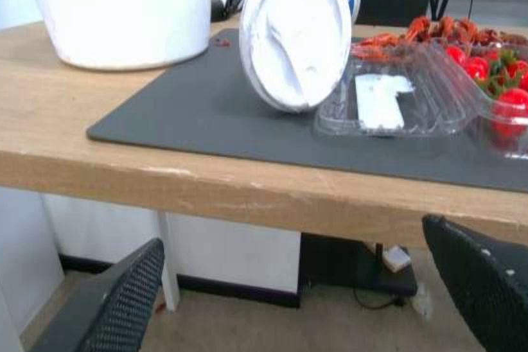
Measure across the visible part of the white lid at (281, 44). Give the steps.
Actual size: about 8.4 cm
Edge pixels: (239, 44), (350, 44)
Apparent size = 350 - 239 = 111 px
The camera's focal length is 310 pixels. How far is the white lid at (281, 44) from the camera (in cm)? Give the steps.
Depth = focal length * actual size / apparent size = 310 * 8.4 / 111 = 23.5 cm
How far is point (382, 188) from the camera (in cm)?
18.9
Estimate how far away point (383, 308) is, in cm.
111.4
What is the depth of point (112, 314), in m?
0.084
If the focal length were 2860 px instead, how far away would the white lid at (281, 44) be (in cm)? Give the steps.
Depth = focal length * actual size / apparent size = 2860 * 8.4 / 111 = 216.4 cm
